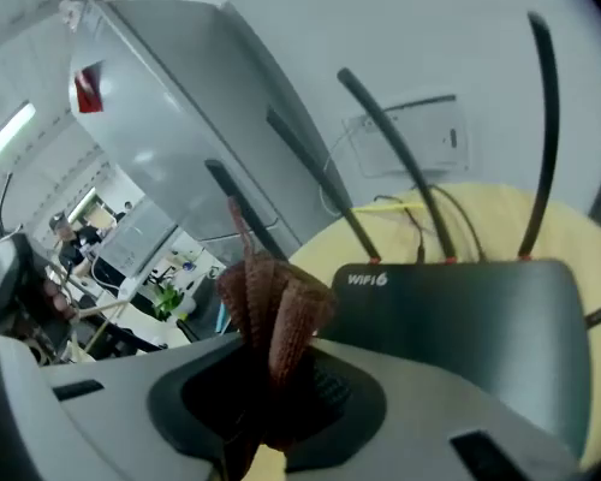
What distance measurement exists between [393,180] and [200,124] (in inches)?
23.06

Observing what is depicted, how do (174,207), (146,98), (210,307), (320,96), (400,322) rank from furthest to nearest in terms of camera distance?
1. (210,307)
2. (174,207)
3. (320,96)
4. (146,98)
5. (400,322)

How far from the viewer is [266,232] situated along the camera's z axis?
0.498 feet

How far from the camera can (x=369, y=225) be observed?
301 millimetres

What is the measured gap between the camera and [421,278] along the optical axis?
0.518 ft

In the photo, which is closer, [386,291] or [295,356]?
[295,356]

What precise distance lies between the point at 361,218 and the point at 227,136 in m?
0.374

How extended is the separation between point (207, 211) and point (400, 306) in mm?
590

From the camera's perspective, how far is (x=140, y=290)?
81.7cm

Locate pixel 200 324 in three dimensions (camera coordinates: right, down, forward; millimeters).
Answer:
(-433, 374, 677)

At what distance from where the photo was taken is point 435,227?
0.151 meters

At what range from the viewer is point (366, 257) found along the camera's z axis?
26.3cm

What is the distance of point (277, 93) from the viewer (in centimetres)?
63.3

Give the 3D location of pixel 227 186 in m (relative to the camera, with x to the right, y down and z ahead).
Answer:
(-0.053, -0.040, 0.125)

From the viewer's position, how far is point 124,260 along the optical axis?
662 mm

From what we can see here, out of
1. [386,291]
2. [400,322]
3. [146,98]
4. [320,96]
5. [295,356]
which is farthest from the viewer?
[320,96]

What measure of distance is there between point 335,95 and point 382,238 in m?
0.435

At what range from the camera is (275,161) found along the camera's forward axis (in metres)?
0.567

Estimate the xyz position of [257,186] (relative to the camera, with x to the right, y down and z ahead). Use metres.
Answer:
(-0.116, -0.150, 0.484)

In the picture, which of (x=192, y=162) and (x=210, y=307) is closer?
(x=192, y=162)

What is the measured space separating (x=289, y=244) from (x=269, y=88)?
62.4 cm

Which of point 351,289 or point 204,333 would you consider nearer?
point 351,289

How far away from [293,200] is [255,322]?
22.55 inches
